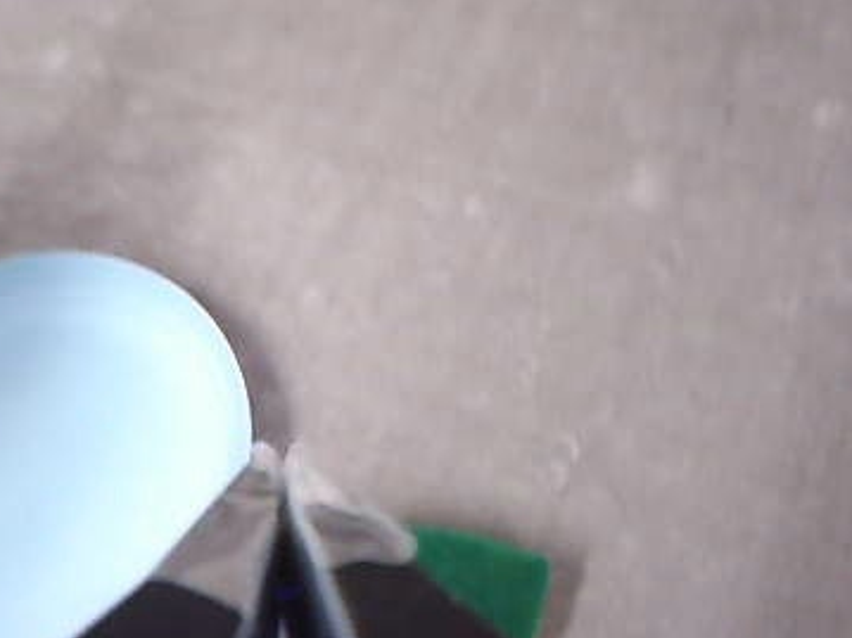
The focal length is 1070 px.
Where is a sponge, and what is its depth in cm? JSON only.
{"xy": [485, 582], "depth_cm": 36.3}
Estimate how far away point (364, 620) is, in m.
0.089
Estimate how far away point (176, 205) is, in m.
0.523
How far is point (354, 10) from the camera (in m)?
0.575
